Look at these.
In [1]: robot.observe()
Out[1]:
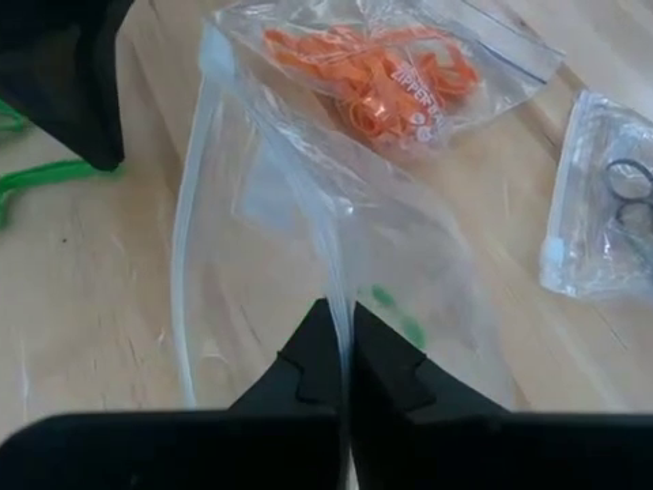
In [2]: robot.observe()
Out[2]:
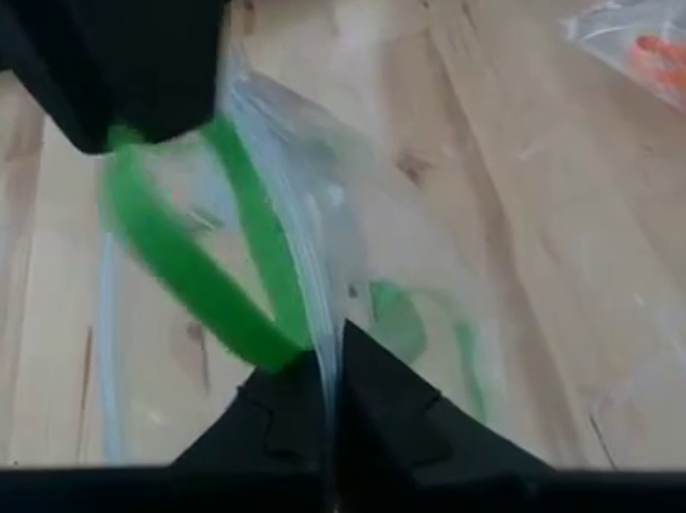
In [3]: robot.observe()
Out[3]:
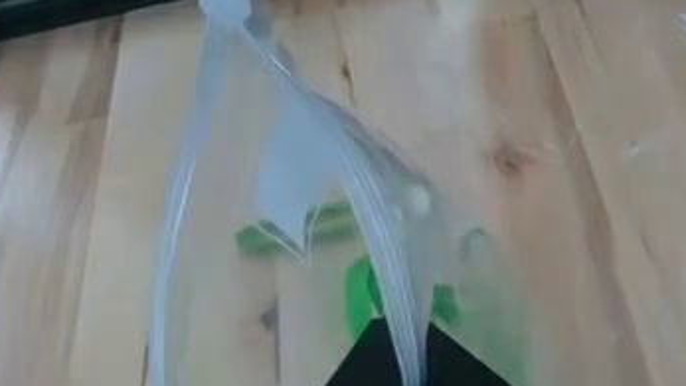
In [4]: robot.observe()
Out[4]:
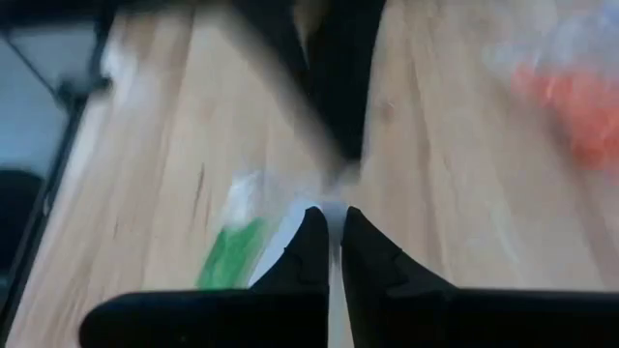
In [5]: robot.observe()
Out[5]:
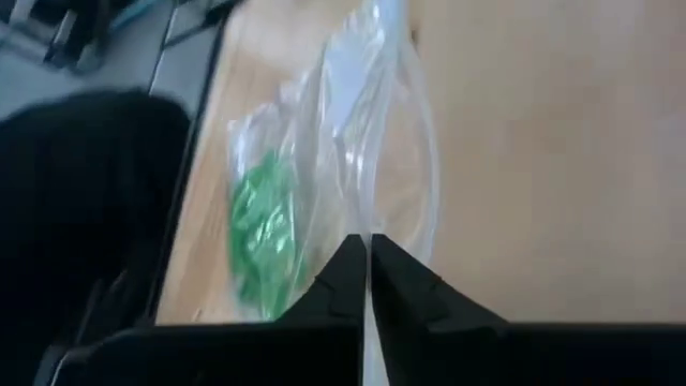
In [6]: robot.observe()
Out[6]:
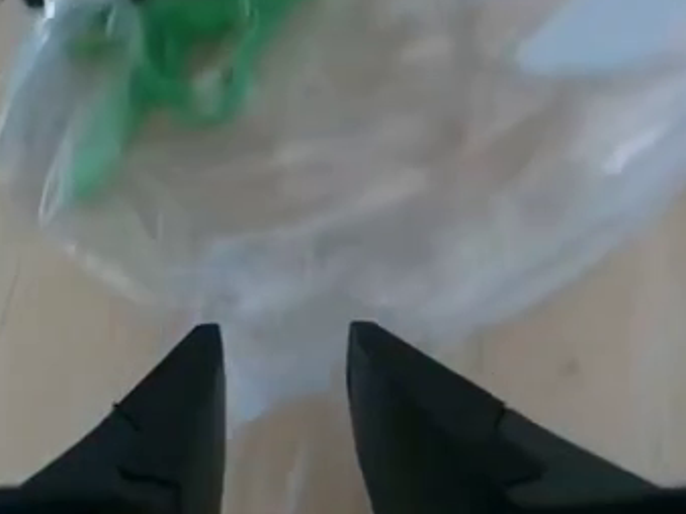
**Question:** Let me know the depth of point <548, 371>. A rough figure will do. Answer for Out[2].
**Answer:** about 9 inches

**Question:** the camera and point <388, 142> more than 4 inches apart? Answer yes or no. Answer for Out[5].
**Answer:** yes

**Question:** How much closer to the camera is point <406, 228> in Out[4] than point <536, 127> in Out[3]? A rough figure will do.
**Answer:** 2 inches

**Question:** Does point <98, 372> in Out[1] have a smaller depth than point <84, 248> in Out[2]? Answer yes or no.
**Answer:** yes

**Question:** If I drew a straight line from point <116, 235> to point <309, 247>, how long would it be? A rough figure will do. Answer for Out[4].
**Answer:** about 9 inches

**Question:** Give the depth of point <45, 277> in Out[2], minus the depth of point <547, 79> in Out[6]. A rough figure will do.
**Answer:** 4 inches

